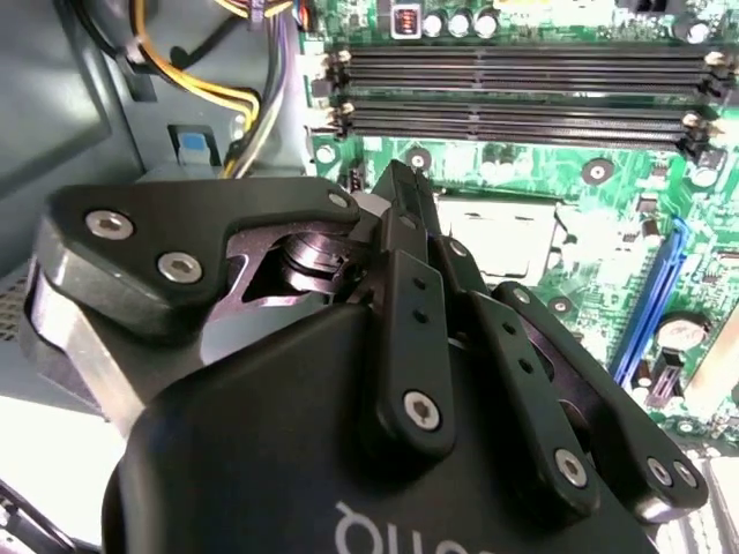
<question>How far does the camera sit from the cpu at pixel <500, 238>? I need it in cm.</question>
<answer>21.4</answer>
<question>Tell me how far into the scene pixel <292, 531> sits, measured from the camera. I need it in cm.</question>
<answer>5.2</answer>
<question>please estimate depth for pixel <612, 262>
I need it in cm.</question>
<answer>21.3</answer>
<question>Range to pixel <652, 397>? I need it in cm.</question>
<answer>25.8</answer>
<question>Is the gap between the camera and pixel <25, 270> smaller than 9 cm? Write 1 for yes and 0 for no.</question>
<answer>0</answer>
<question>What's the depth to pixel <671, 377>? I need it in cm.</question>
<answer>23.4</answer>
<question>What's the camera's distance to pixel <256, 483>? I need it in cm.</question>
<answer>5.5</answer>
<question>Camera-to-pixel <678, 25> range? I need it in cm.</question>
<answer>15.0</answer>
